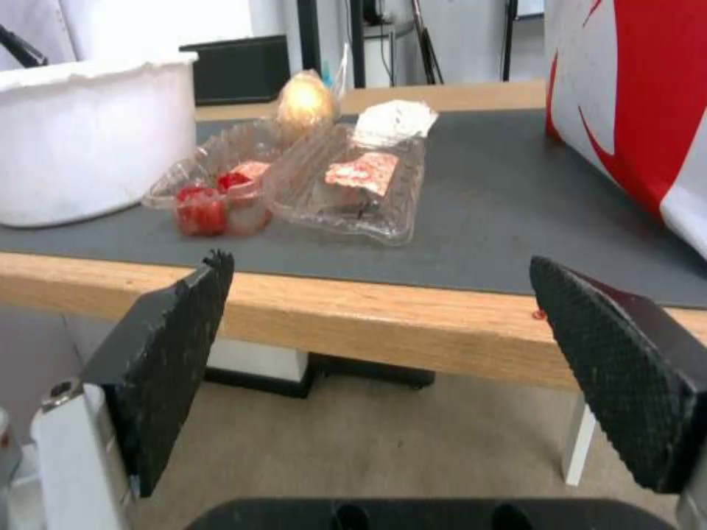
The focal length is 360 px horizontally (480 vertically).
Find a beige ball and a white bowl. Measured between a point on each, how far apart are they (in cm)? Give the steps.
Beige ball: pixel (308, 104), depth ≈ 46.6 cm
White bowl: pixel (94, 129), depth ≈ 30.1 cm
Offset in the image plane ≈ 17.4 cm
Depth offset = 46.6 - 30.1 = 16.5 cm
Straight-line distance = sqrt(offset in the image plane^2 + depth offset^2) = sqrt(17.4^2 + 16.5^2) = 24.0 cm
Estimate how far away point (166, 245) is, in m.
0.285
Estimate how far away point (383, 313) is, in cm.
20.2
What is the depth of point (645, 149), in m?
0.209
